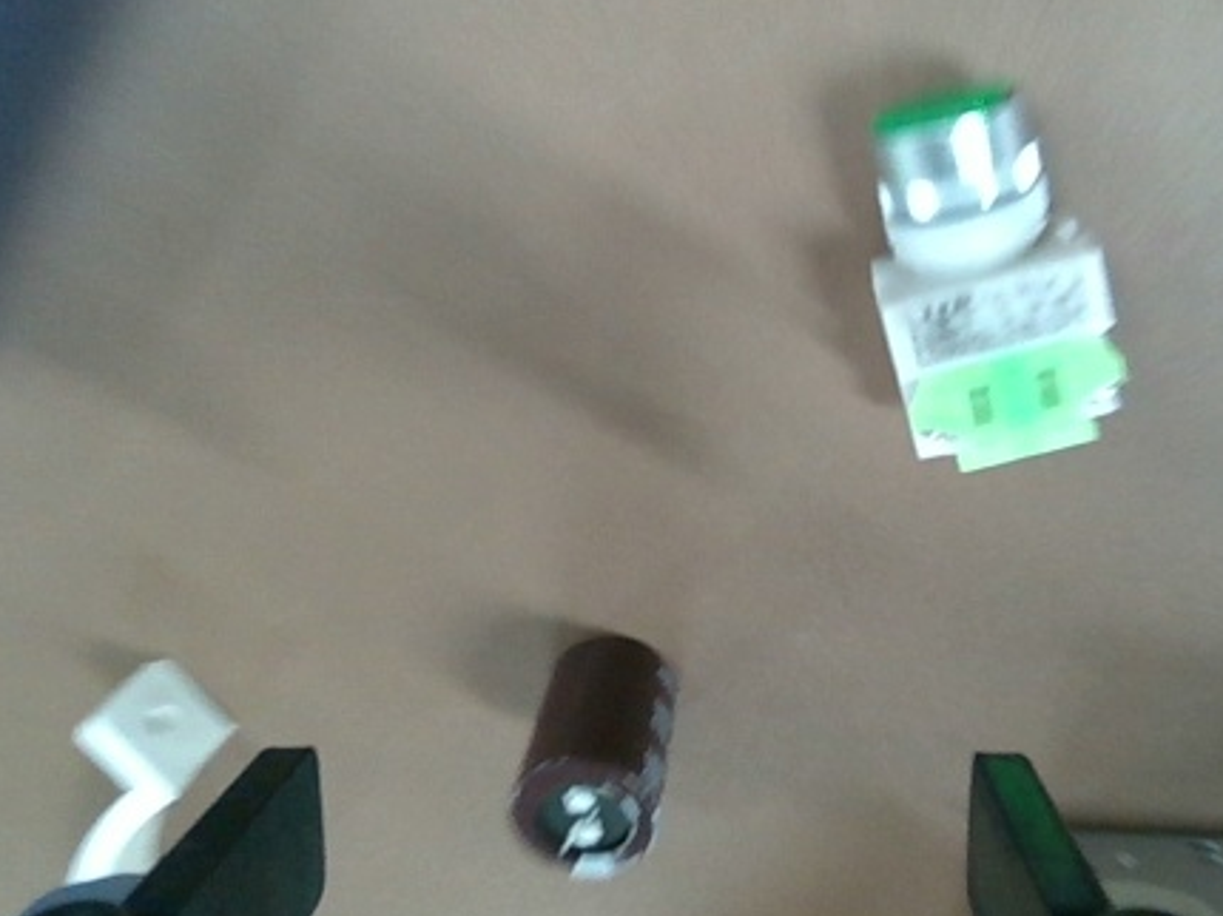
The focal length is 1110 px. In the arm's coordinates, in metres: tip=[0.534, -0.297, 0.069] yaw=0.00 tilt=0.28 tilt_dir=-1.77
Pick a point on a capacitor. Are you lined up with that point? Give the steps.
Capacitor: at (595, 769)
Spot straight below the gripper: (686, 553)
Offset right in the picture ~ -0.016 m
Offset up in the picture ~ -0.027 m
Picture right, in the arm's axes = (cos(yaw), sin(yaw)) = (cos(0.00), sin(0.00)) = (1.000, 0.000)
Picture up, in the arm's axes = (-sin(yaw), cos(yaw)) = (0.000, 1.000)
Move = offset right * picture right + offset up * picture up = -0.016 * (1.000, 0.000) + (-0.027) * (0.000, 1.000) = (-0.016, -0.027) m
New position = tip + move = (0.534, -0.297) + (-0.016, -0.027) = (0.518, -0.324) m
Length of the move = sqrt((-0.016)**2 + (-0.027)**2) = 0.031 m
Lined up (within 0.02 m)? 0.031 >= 0.02, so no
